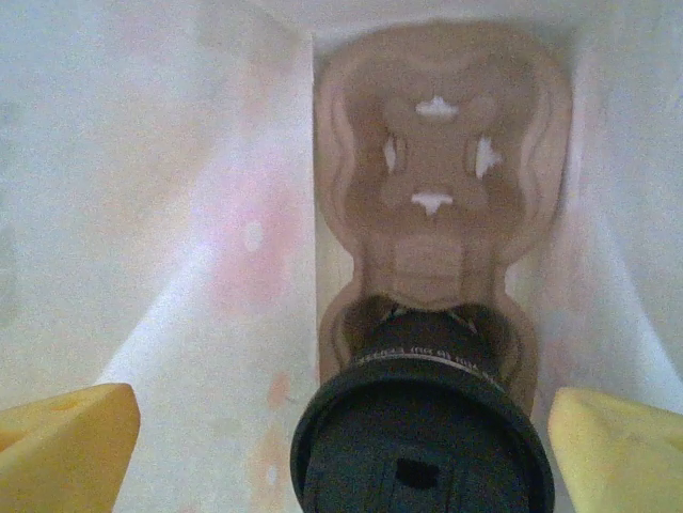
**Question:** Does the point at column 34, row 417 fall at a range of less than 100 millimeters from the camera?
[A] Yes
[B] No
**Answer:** A

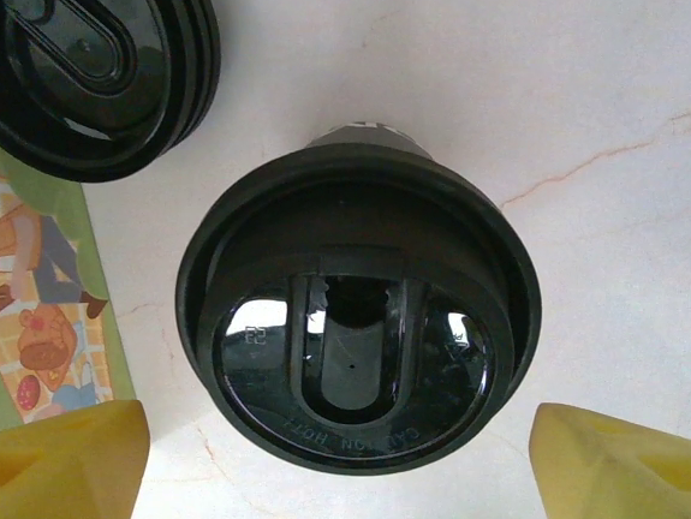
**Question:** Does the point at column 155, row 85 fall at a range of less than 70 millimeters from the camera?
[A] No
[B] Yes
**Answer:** A

